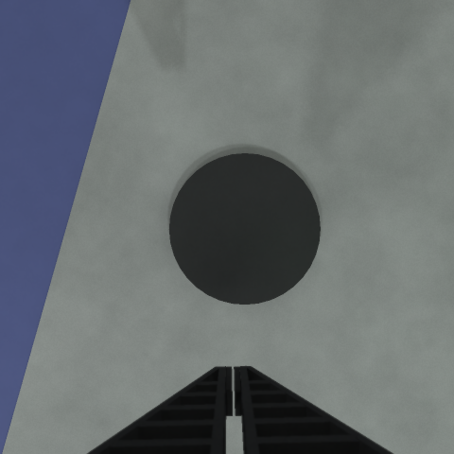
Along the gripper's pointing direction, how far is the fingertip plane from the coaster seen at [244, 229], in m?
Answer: 0.093
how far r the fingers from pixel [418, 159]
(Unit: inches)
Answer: 7.0
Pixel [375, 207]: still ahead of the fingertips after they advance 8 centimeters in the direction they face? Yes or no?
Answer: yes
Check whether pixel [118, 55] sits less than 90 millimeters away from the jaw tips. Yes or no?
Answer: no
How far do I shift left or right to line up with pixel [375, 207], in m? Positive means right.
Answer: +0.087
